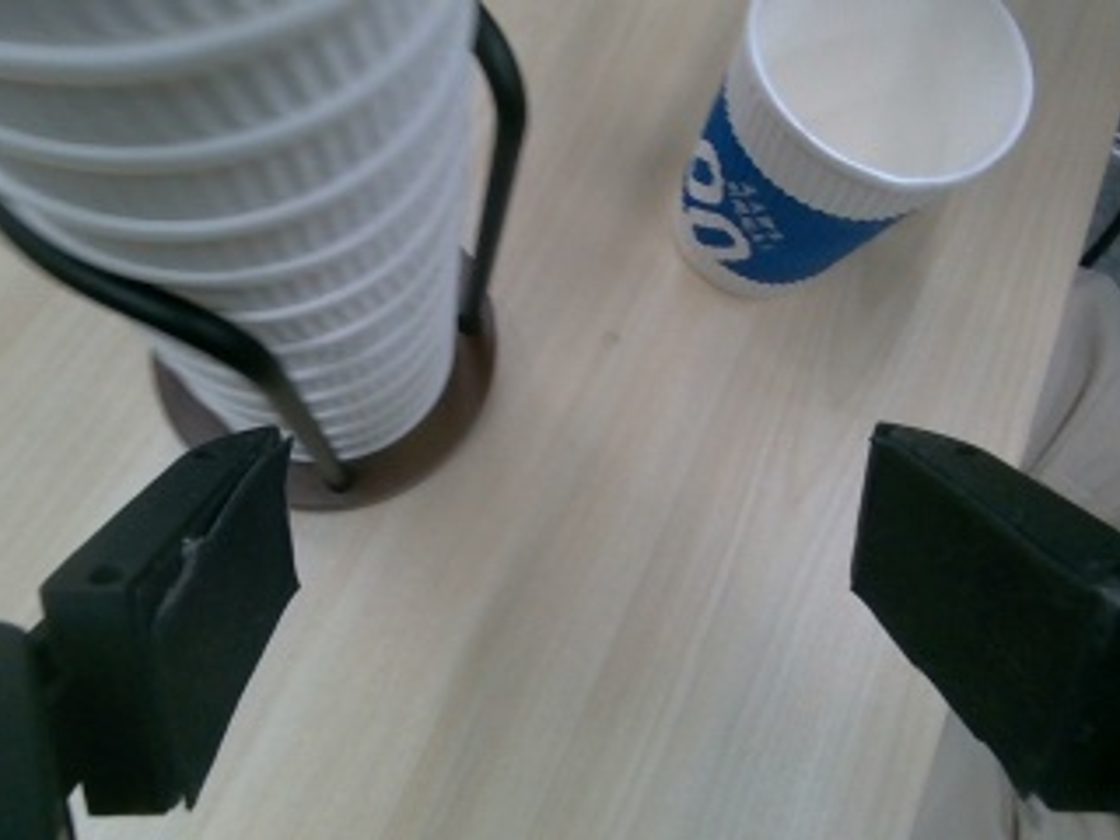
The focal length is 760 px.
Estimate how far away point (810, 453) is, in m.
0.261
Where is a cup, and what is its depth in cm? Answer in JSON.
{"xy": [873, 96], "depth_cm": 22.9}
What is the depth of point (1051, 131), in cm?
31.2
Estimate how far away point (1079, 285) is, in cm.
38.0
